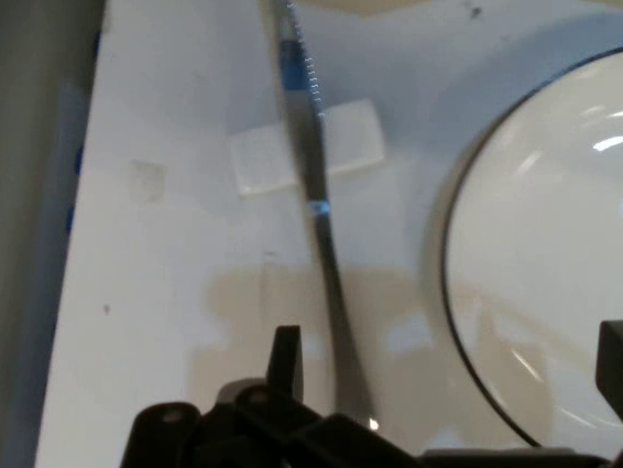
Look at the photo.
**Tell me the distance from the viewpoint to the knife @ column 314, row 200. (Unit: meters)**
Close to 0.325 meters.

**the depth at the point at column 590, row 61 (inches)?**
That's 11.0 inches.

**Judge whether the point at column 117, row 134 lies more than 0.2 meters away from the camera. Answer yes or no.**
yes

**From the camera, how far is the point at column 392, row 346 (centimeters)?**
That's 31.7 centimeters.

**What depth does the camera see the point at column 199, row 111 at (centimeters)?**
33.8 centimeters.

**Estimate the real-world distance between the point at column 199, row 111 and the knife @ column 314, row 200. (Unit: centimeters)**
I get 7.5 centimeters.

